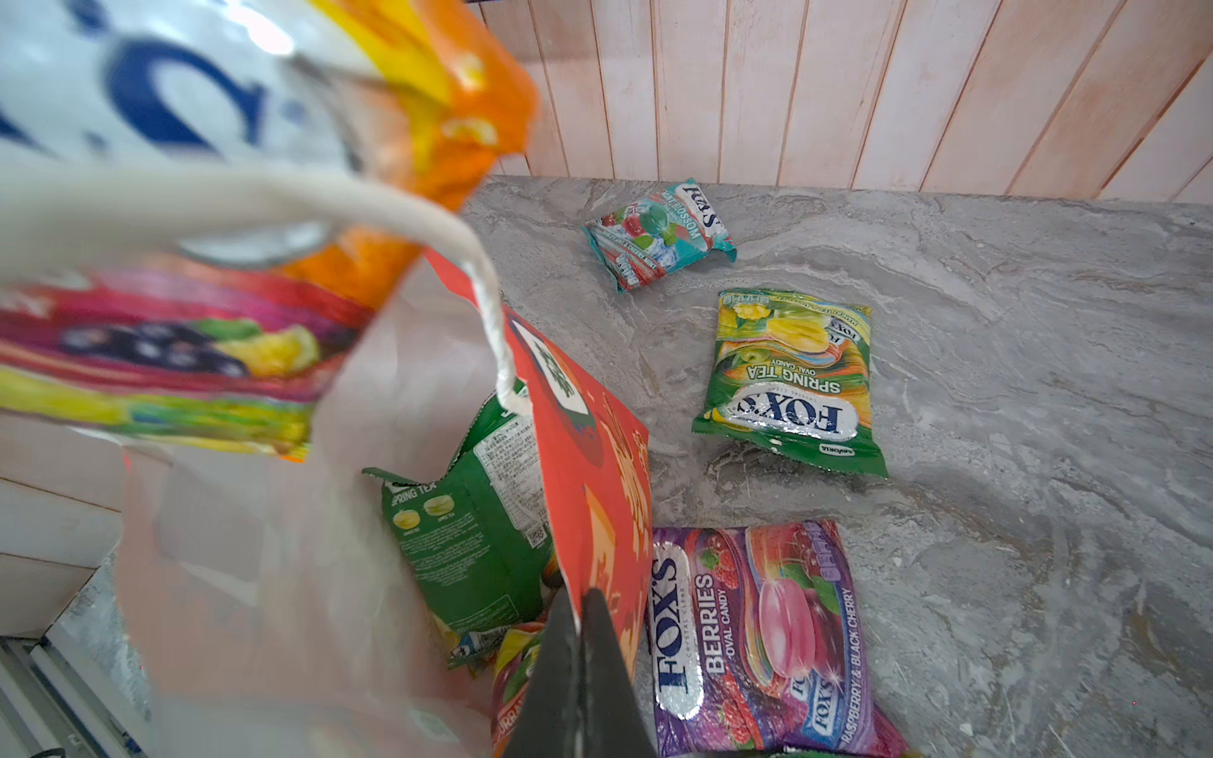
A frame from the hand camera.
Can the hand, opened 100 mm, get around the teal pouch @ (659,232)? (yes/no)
No
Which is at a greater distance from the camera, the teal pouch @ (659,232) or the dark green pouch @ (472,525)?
The teal pouch
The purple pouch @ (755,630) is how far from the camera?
Around 254 mm
